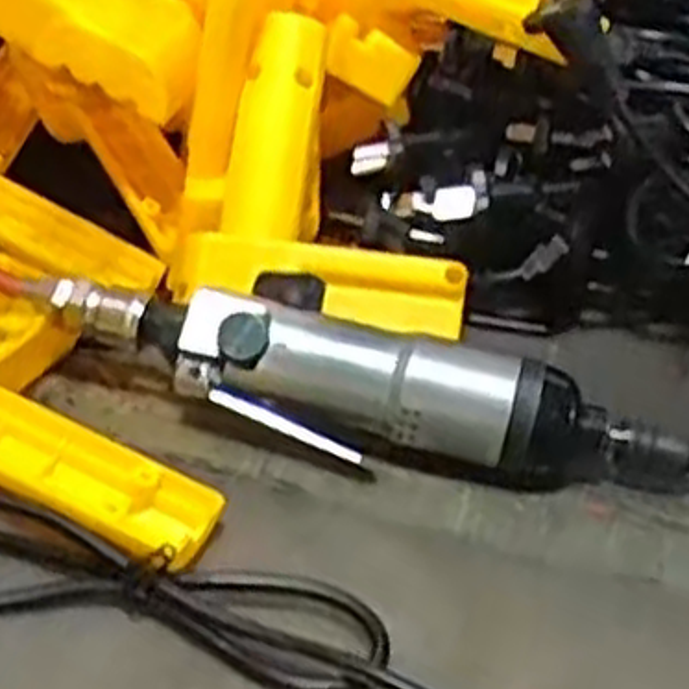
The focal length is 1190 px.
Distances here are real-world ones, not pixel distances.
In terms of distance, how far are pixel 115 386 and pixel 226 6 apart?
154mm

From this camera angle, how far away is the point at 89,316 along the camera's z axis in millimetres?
431

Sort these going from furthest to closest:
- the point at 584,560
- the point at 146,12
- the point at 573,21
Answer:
the point at 146,12 > the point at 573,21 > the point at 584,560

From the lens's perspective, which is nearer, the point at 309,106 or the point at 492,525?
the point at 492,525

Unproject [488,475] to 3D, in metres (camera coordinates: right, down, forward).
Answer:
(0.051, 0.046, 0.419)

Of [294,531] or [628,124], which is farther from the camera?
[628,124]

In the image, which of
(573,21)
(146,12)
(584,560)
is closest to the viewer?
(584,560)

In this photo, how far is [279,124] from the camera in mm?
482

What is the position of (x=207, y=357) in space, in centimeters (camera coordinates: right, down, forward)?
(-4.8, 0.4, 41.8)

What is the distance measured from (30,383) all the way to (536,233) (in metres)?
0.208

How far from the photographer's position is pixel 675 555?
15.59 inches

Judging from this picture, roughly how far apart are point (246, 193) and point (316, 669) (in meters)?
0.208

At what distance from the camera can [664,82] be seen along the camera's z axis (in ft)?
1.595

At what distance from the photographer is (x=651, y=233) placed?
18.51 inches

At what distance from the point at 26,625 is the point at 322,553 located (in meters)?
0.095

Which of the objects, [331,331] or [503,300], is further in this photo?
[503,300]

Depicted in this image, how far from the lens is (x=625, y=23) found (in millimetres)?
514

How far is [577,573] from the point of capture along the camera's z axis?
0.389 m

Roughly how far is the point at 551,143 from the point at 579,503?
0.171m

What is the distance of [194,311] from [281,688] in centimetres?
14.0

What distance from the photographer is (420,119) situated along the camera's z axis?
0.552 m

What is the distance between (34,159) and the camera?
56.6 cm

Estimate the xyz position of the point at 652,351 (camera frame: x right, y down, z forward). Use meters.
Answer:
(0.129, 0.003, 0.494)
